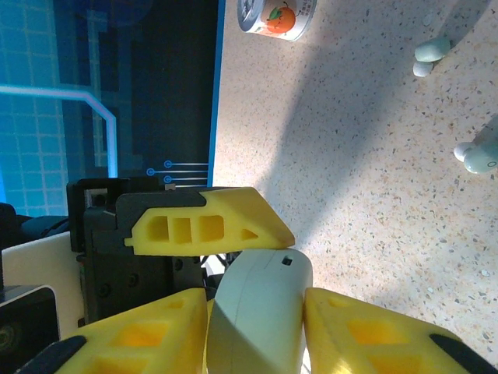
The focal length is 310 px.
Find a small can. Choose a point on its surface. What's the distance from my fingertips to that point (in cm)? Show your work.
Where the fingertips would meet: at (254, 303), depth: about 9.3 cm
Small can: at (275, 19), depth: about 32.5 cm
Ahead = object depth - fingertip depth = 32.5 - 9.3 = 23.2 cm
Right of the fingertips: about 2.6 cm
Down from the fingertips: about -21.8 cm
Distance = sqrt(ahead^2 + right^2 + down^2) = sqrt(23.2^2 + 2.6^2 + (-21.8)^2) = 31.9 cm
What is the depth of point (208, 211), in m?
0.117
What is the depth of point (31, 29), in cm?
53.5
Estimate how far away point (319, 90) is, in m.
0.328
